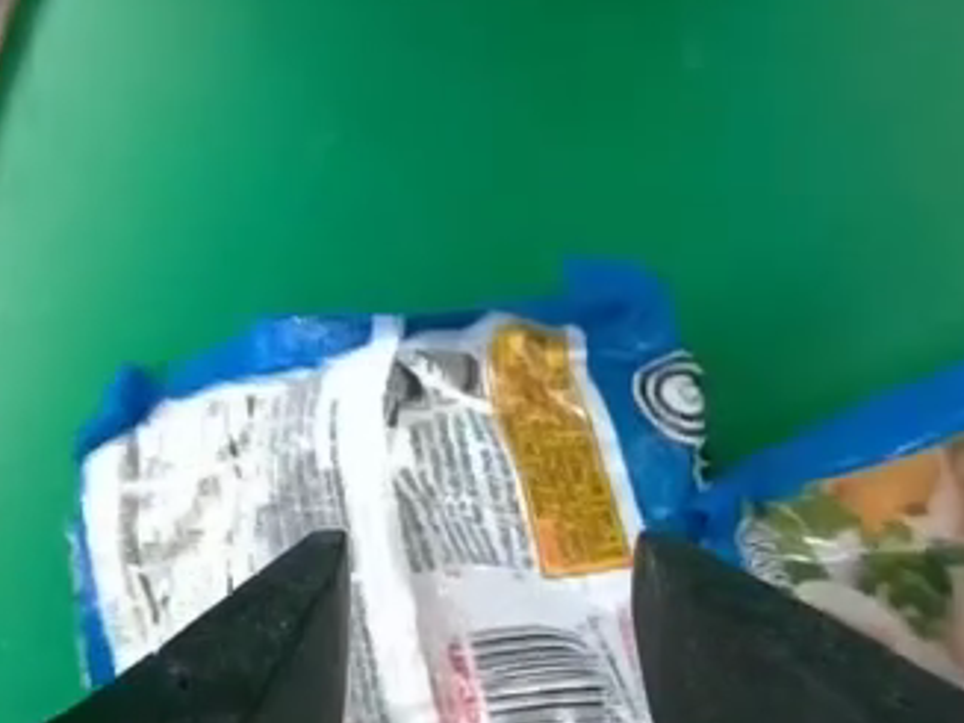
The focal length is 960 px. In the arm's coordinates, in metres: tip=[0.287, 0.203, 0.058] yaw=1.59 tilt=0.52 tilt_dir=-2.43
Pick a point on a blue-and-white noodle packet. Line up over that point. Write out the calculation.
Blue-and-white noodle packet: pixel (455, 517)
Going straight down, the gripper lands at: (553, 544)
Gap right in the image ~ -0.015 m
Gap up in the image ~ 0.003 m
Image right, in the arm's axes = (cos(yaw), sin(yaw)) = (cos(1.59), sin(1.59)) = (-0.019, 1.000)
Image up, in the arm's axes = (-sin(yaw), cos(yaw)) = (-1.000, -0.019)
Move = gap right * image right + gap up * image up = -0.015 * (-0.019, 1.000) + 0.003 * (-1.000, -0.019) = (-0.003, -0.015) m
Goal = tip + move = (0.287, 0.203) + (-0.003, -0.015) = (0.284, 0.188) m
Length of the move = sqrt((-0.003)**2 + (-0.015)**2) = 0.015 m
Lined up already (within 0.02 m)? 0.015 < 0.02, so yes
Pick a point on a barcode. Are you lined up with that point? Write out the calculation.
Barcode: pixel (496, 697)
Going straight down, the gripper lands at: (553, 544)
Gap right in the image ~ -0.009 m
Gap up in the image ~ -0.024 m
Image right, in the arm's axes = (cos(yaw), sin(yaw)) = (cos(1.59), sin(1.59)) = (-0.019, 1.000)
Image up, in the arm's axes = (-sin(yaw), cos(yaw)) = (-1.000, -0.019)
Move = gap right * image right + gap up * image up = -0.009 * (-0.019, 1.000) + (-0.024) * (-1.000, -0.019) = (0.024, -0.009) m
Goal = tip + move = (0.287, 0.203) + (0.024, -0.009) = (0.311, 0.194) m
Length of the move = sqrt(0.024**2 + (-0.009)**2) = 0.026 m
Lined up (within 0.02 m)? 0.026 >= 0.02, so no
